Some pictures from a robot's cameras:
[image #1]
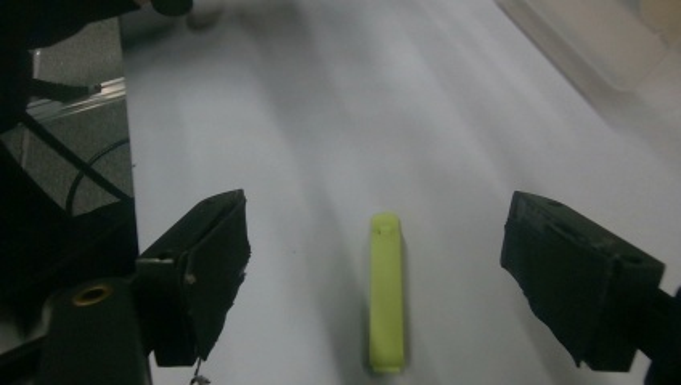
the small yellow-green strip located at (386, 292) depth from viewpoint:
147 mm
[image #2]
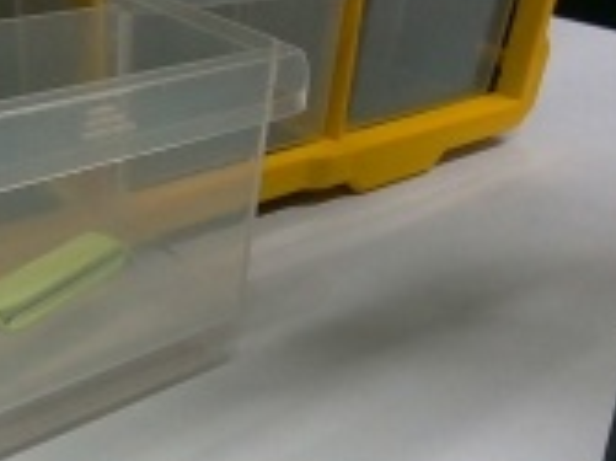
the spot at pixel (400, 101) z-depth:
395 mm
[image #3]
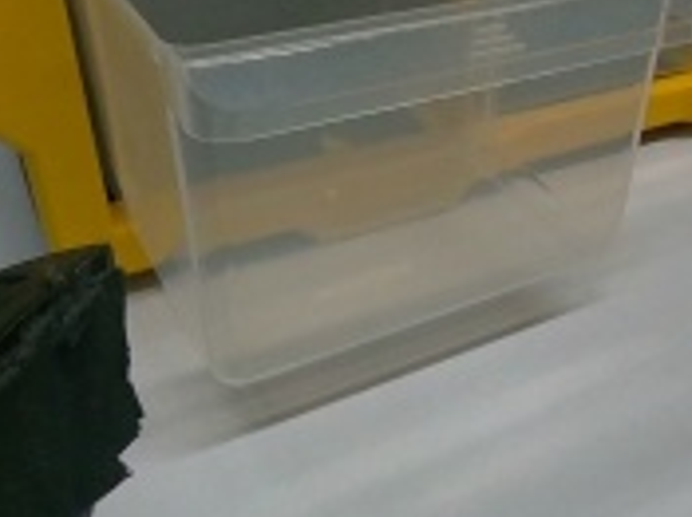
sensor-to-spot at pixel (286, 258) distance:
185 mm
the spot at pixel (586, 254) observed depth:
231 mm
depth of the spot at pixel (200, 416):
221 mm
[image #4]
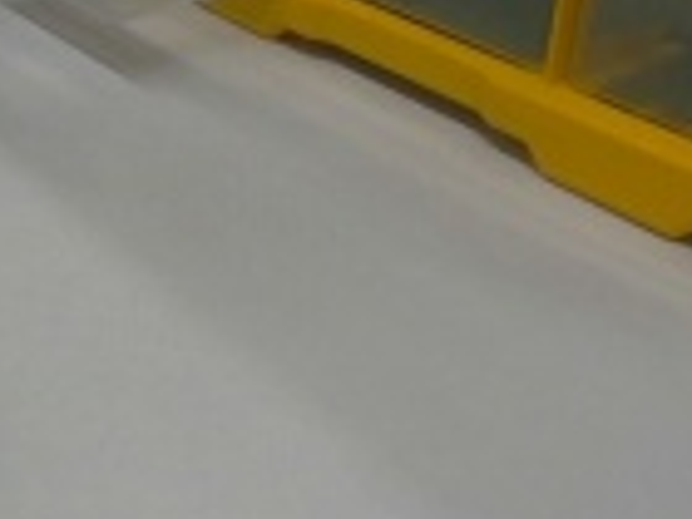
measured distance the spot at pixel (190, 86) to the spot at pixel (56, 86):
48 mm
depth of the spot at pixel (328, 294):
286 mm
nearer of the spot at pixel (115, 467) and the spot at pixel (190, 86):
the spot at pixel (115, 467)
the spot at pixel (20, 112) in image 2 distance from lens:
150 mm
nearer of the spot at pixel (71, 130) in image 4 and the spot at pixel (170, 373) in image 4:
the spot at pixel (170, 373) in image 4
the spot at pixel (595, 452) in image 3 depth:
204 mm
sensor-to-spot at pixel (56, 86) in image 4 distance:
390 mm
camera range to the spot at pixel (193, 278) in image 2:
217 mm
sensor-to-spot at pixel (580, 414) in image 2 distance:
257 mm
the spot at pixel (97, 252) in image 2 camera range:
189 mm
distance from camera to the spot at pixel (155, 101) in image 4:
383 mm
